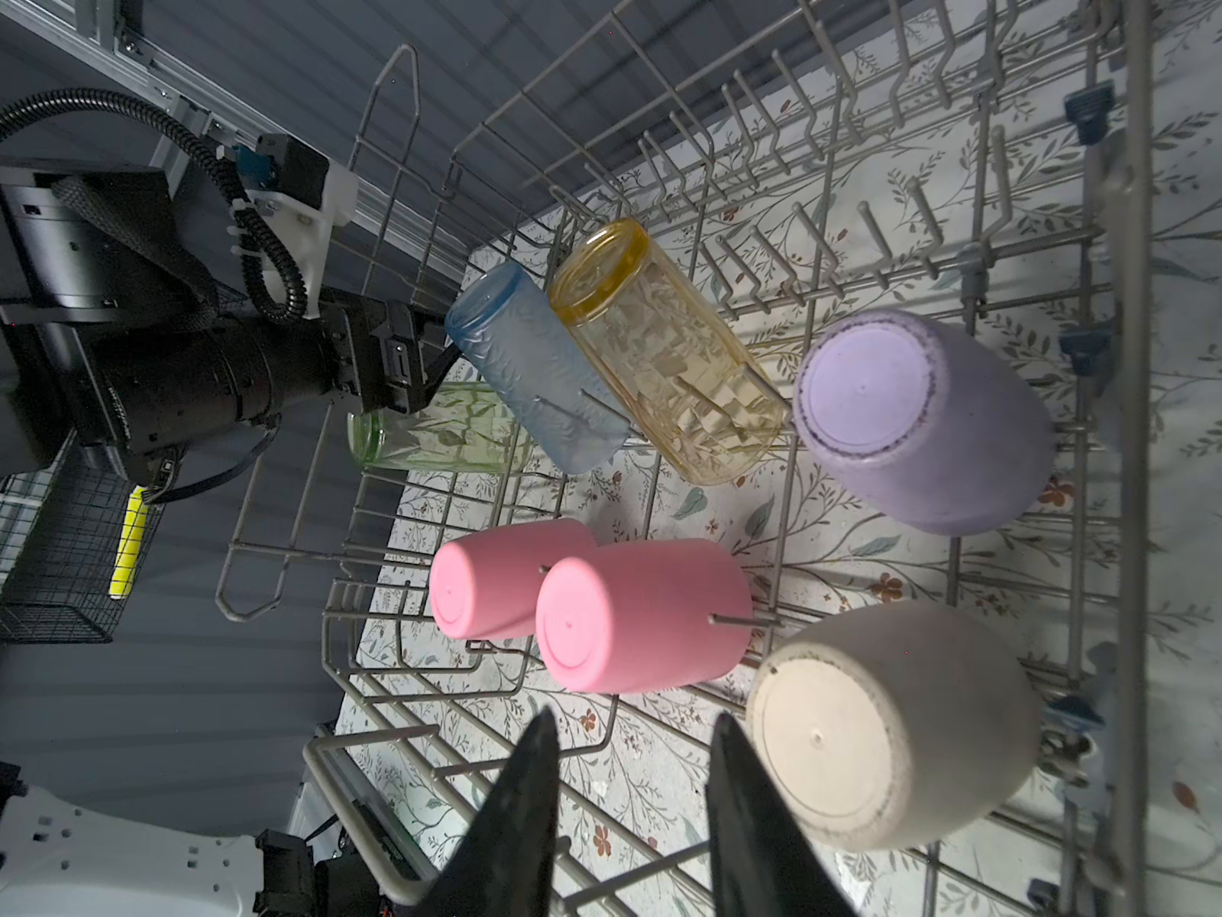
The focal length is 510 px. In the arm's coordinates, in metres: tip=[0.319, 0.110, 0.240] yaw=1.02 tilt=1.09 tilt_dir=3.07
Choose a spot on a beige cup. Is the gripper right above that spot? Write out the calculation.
Beige cup: pixel (889, 723)
Where the gripper would land: (639, 742)
Error right in the picture ≈ 0.018 m
Error up in the picture ≈ 0.003 m
Picture right, in the arm's axes = (cos(yaw), sin(yaw)) = (cos(1.02), sin(1.02)) = (0.523, 0.852)
Picture up, in the arm's axes = (-sin(yaw), cos(yaw)) = (-0.852, 0.523)
Move = error right * picture right + error up * picture up = 0.018 * (0.523, 0.852) + 0.003 * (-0.852, 0.523) = (0.007, 0.017) m
New position = tip + move = (0.319, 0.110) + (0.007, 0.017) = (0.326, 0.127) m
Distance to move = sqrt(0.007^2 + 0.017^2) = 0.018 m
Lined up (within 0.02 m)? 0.018 < 0.02, so yes
